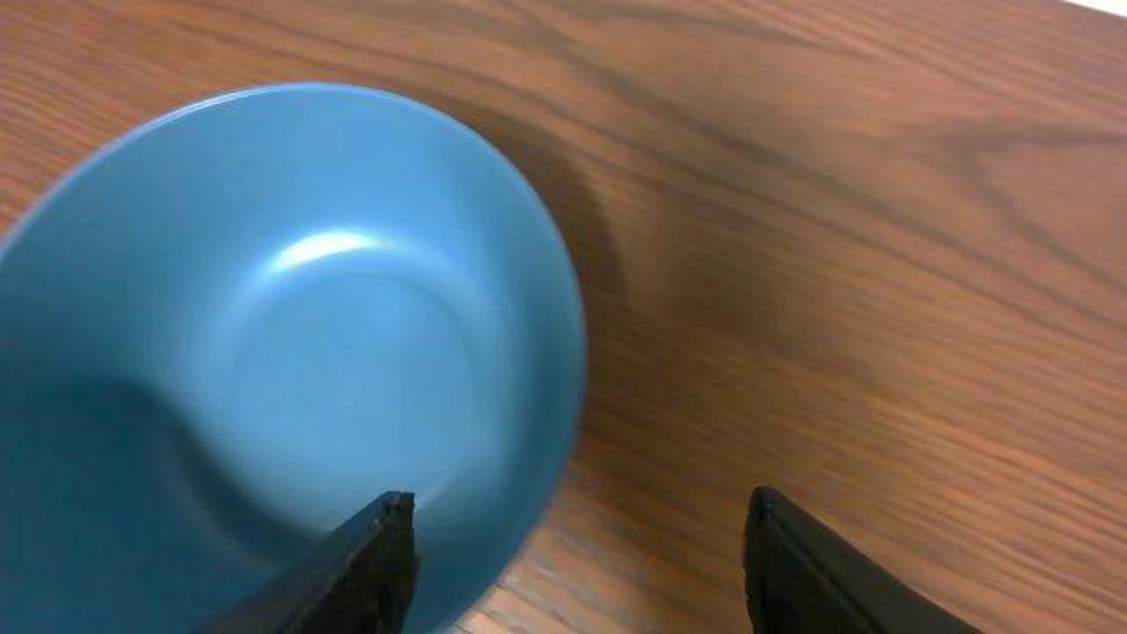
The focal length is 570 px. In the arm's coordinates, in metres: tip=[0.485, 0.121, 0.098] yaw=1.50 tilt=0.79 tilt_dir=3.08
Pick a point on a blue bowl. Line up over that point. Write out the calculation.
Blue bowl: at (265, 353)
Where the gripper would land: (566, 518)
Offset right in the picture ≈ -0.115 m
Offset up in the picture ≈ 0.057 m
Picture right, in the arm's axes = (cos(yaw), sin(yaw)) = (cos(1.50), sin(1.50)) = (0.071, 0.997)
Picture up, in the arm's axes = (-sin(yaw), cos(yaw)) = (-0.997, 0.071)
Move = offset right × picture right + offset up × picture up = -0.115 × (0.071, 0.997) + 0.057 × (-0.997, 0.071) = (-0.065, -0.111) m
Goal = tip + move = (0.485, 0.121) + (-0.065, -0.111) = (0.420, 0.010) m
Length of the move = √((-0.065)² + (-0.111)²) = 0.129 m
Lined up before moving (within 0.02 m)? 0.129 ≥ 0.02, so no
